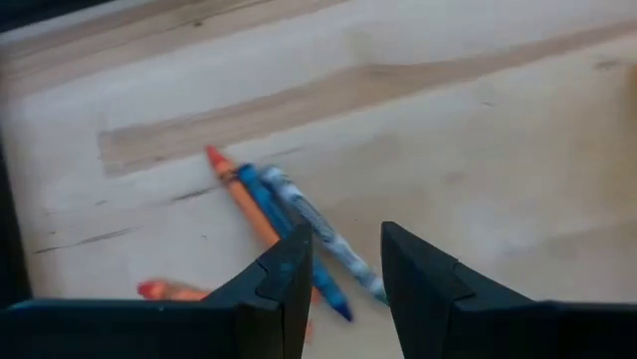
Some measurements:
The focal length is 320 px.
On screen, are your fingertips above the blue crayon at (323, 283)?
Yes.
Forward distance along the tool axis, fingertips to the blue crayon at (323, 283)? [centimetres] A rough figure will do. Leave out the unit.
3
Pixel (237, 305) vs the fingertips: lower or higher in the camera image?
Lower.
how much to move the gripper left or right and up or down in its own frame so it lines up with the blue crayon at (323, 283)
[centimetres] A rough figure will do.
left 1, then down 4
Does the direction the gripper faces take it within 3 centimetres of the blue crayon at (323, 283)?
No.
